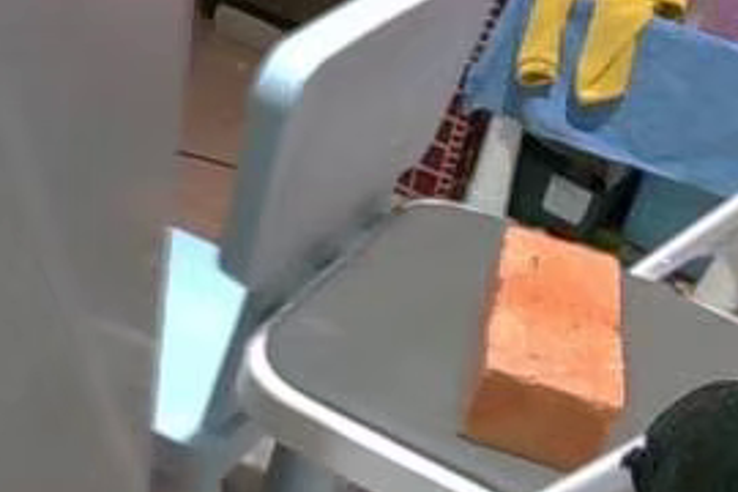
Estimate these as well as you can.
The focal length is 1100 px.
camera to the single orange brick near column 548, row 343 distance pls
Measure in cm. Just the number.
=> 76.0
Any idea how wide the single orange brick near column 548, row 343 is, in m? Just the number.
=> 0.103
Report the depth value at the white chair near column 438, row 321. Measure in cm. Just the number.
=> 85.2
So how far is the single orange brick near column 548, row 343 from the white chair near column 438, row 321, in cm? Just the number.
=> 11.0
